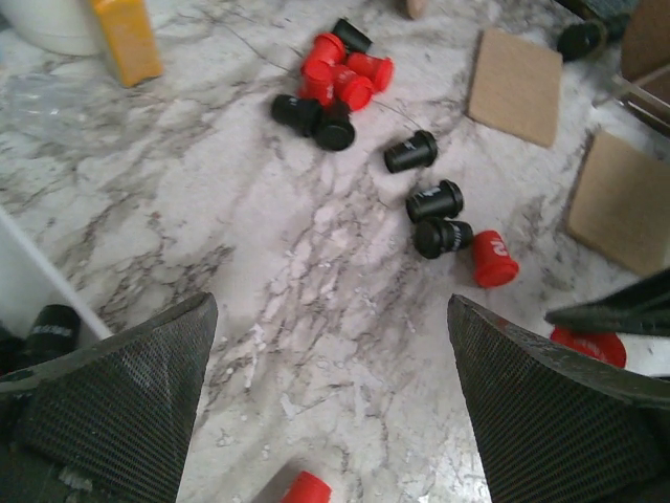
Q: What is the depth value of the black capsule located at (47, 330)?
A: 26 centimeters
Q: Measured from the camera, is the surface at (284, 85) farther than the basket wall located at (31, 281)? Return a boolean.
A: true
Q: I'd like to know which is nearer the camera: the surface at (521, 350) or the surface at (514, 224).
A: the surface at (521, 350)
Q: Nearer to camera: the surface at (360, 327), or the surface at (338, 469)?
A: the surface at (338, 469)
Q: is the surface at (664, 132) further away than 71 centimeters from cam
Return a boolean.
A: false
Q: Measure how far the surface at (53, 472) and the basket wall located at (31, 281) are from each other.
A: 28 centimeters
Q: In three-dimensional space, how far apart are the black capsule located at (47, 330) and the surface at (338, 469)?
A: 21 centimeters
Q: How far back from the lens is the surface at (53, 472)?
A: 7 centimeters
